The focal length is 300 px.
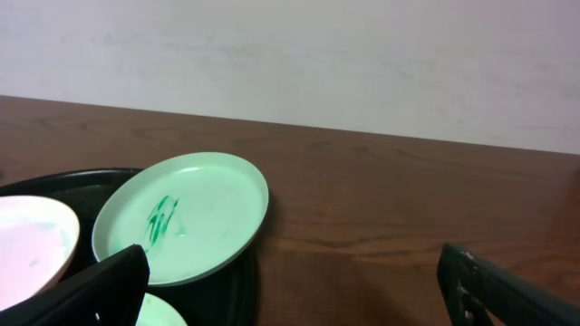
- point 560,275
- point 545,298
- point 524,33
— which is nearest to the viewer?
point 545,298

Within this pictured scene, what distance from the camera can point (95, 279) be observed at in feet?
0.23

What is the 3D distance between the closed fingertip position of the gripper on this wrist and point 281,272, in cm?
21.6

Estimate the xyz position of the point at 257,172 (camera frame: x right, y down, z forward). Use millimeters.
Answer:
(-35, 13, 351)

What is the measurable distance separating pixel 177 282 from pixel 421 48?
526 mm

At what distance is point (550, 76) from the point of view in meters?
0.52

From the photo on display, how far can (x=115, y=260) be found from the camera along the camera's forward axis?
0.08 m

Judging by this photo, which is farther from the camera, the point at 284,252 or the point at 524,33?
the point at 524,33

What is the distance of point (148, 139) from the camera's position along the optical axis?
1.688ft

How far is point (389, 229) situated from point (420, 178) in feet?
0.49

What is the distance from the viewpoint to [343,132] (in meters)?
0.60

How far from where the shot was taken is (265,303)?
266 millimetres

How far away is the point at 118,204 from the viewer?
0.33 m

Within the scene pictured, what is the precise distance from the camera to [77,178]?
38.1cm

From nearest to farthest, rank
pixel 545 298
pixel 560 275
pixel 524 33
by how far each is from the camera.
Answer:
pixel 545 298 < pixel 560 275 < pixel 524 33

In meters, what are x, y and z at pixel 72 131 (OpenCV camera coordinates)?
(-0.380, -0.053, 0.517)

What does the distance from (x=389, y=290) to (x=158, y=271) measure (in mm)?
222

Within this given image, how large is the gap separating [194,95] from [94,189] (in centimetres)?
28.7

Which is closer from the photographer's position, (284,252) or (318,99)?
(284,252)

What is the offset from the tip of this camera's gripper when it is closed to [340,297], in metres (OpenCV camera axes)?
(0.050, 0.093, 0.182)

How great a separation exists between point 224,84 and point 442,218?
1.469 ft

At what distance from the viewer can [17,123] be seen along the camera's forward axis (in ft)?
1.73

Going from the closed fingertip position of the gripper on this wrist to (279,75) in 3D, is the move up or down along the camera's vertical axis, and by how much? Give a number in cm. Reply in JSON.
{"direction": "up", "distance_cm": 20.1}

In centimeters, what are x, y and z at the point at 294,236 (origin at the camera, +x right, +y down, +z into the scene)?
(0.9, 8.7, 34.0)

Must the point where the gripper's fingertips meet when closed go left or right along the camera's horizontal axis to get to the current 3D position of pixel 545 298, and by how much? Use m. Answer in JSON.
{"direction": "right", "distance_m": 0.054}

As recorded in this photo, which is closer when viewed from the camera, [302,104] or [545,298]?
[545,298]

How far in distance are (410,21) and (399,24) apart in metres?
0.02
